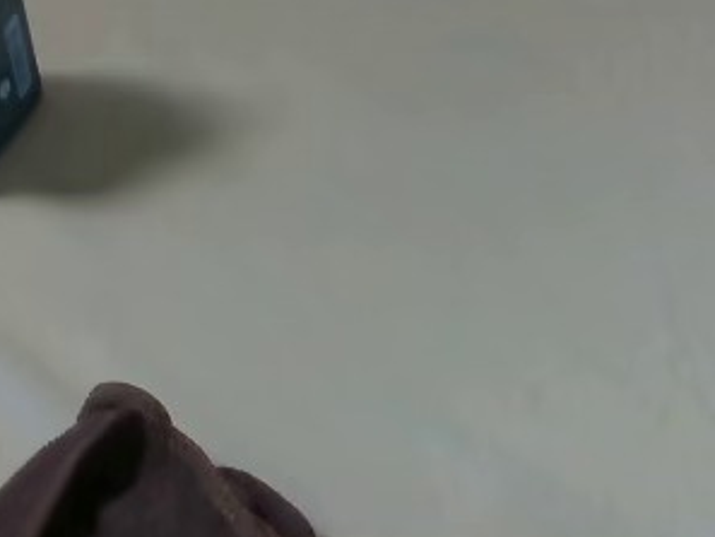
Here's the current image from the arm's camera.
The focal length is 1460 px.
Q1. camera to the spot at pixel <109, 372> distance pls
Reply in plain English.
A1. 485 mm, roughly.

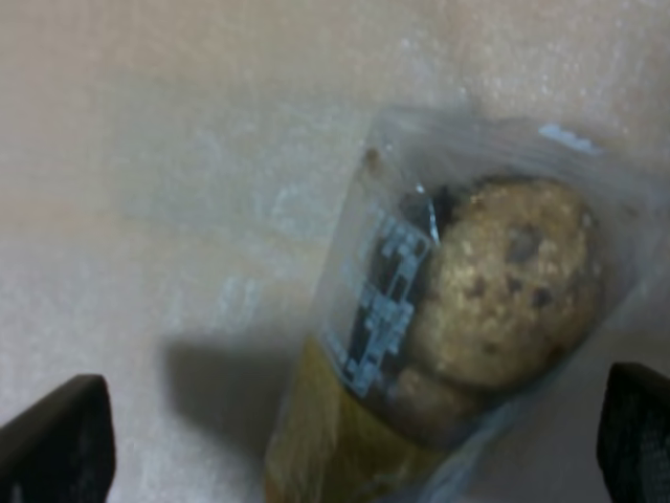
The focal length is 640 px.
Q2. camera to the packet located at <491, 283> distance pls
Reply in plain English.
A2. 99 mm, roughly.

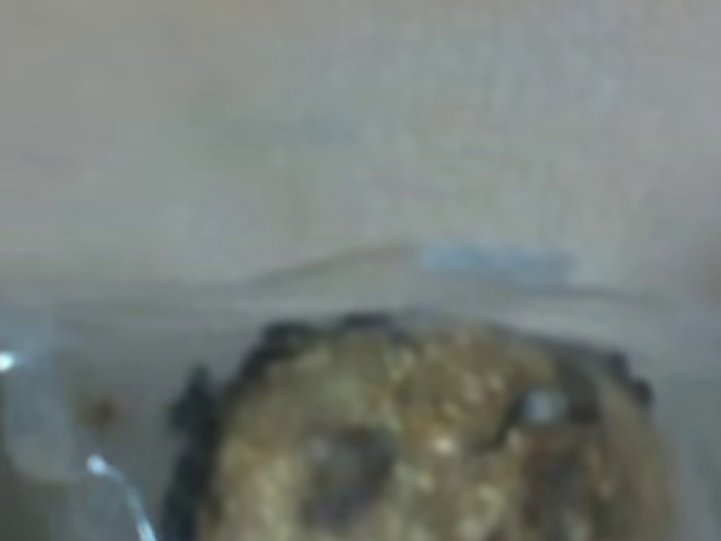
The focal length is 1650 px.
Q3. camera to the spot at pixel <420, 202> distance pls
Reply in plain English.
A3. 183 mm, roughly.

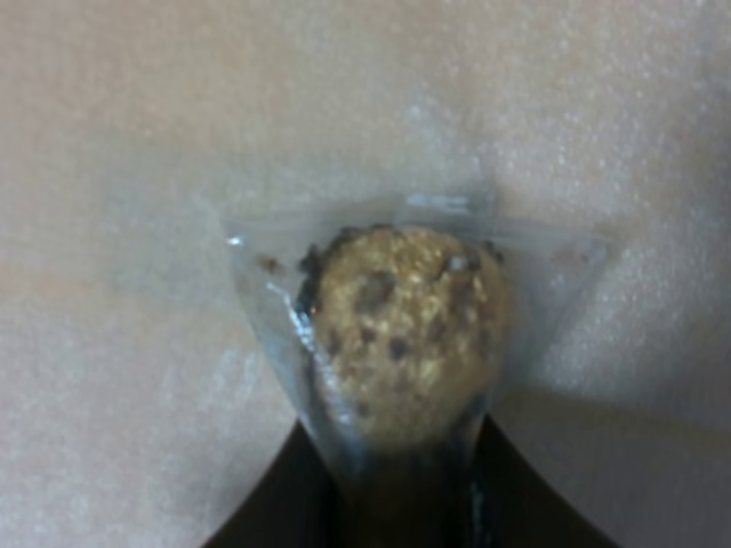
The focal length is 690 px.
Q4. camera to the spot at pixel <225, 64> distance pls
Reply in plain English.
A4. 113 mm, roughly.

